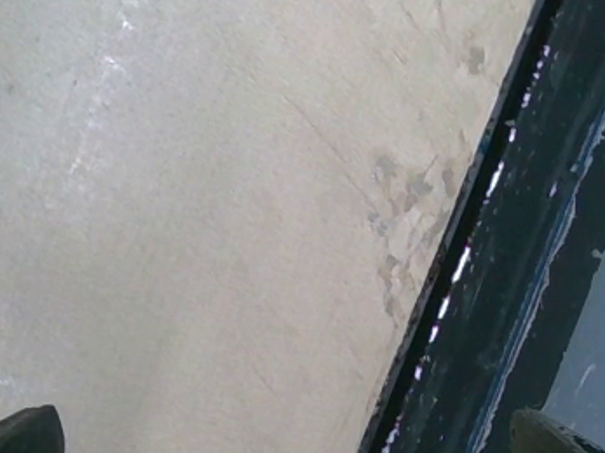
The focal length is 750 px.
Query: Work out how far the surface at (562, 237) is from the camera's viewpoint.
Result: Around 16.1 inches.
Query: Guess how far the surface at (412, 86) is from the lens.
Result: That's 13.2 inches.
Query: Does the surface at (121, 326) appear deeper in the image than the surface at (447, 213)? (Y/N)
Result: N.
